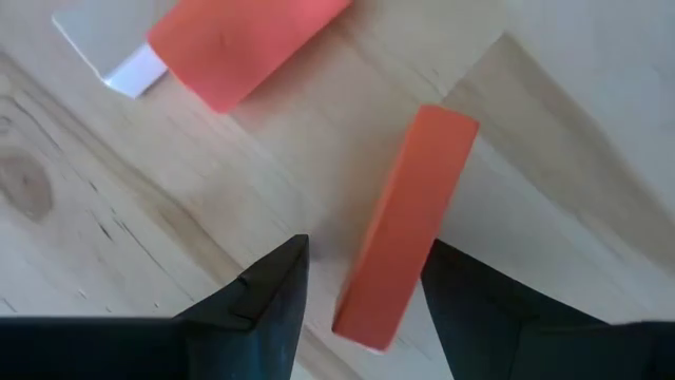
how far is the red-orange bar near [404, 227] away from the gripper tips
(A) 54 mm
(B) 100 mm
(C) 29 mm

(C) 29 mm

